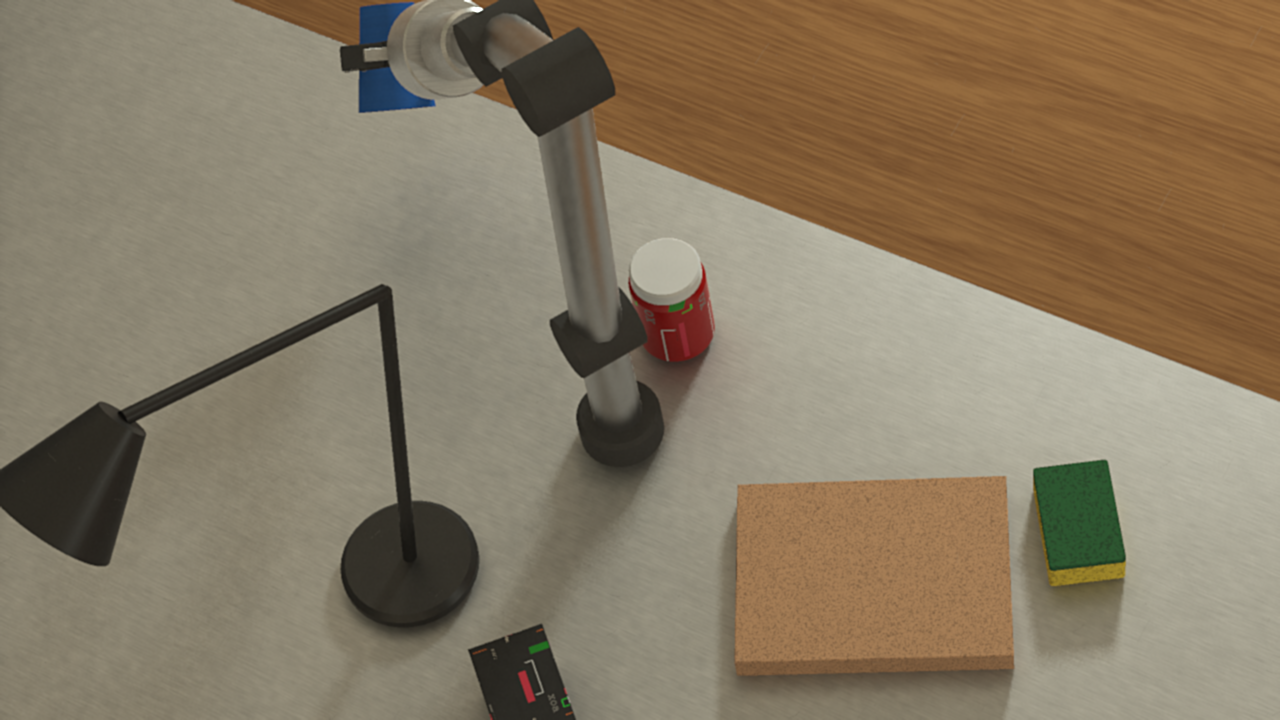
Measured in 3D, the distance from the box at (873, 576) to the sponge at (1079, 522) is 0.17 m.
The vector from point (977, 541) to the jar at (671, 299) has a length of 0.33 m.
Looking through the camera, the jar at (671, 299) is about 2.39 m away.
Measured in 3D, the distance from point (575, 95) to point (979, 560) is 0.58 m.
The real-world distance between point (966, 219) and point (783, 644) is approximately 1.17 m.
